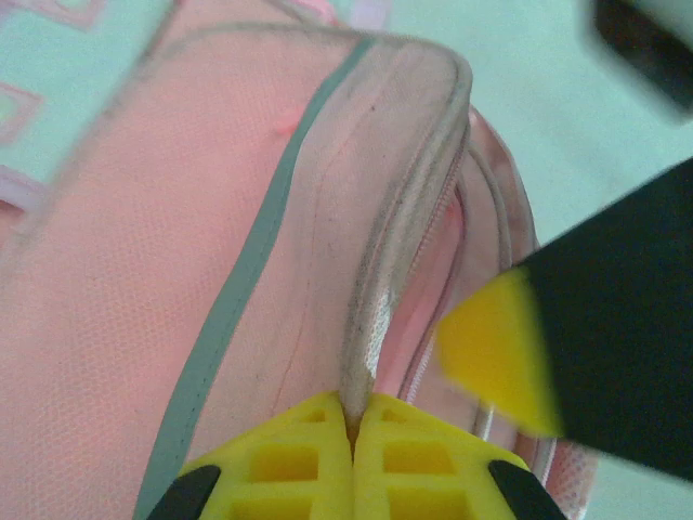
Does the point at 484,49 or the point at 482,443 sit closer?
the point at 482,443

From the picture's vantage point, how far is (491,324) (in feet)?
0.306

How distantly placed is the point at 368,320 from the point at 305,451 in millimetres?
29

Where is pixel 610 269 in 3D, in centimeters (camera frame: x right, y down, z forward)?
(5.0, 0.2, 8.1)

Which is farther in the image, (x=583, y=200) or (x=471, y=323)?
(x=583, y=200)

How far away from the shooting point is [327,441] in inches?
2.79

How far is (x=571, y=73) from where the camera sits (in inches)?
14.38

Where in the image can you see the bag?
(130, 271)

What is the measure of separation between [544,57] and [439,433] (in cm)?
38.6

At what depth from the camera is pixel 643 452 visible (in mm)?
76

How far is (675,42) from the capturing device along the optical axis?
101mm

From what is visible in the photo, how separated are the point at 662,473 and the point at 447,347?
48mm

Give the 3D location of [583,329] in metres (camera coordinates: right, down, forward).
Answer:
(0.046, 0.014, 0.083)

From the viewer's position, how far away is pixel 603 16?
118 millimetres

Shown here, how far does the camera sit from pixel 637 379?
0.077 m

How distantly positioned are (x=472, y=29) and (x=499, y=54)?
3.1 cm

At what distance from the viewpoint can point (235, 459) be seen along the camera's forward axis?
65mm

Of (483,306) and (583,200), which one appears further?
(583,200)
